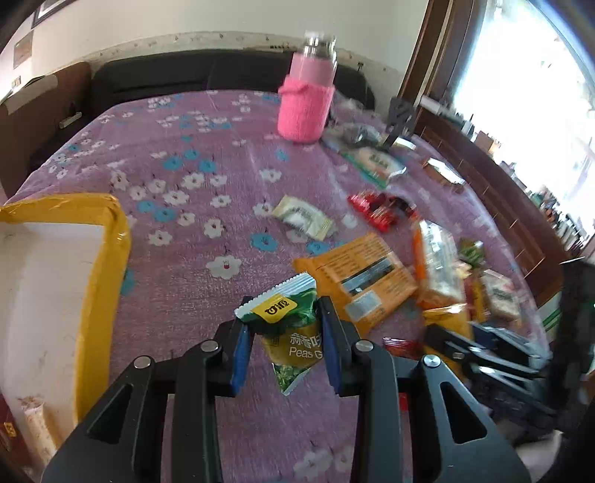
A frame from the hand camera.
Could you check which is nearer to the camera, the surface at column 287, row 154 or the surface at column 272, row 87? surface at column 287, row 154
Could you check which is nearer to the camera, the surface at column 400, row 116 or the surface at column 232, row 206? surface at column 232, row 206
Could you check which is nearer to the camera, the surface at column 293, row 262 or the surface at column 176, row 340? surface at column 176, row 340
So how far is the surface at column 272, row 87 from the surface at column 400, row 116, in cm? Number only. 109.7
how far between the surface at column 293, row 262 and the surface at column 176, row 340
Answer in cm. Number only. 10.7
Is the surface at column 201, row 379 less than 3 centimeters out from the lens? no
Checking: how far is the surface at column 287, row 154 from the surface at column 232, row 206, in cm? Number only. 13.5
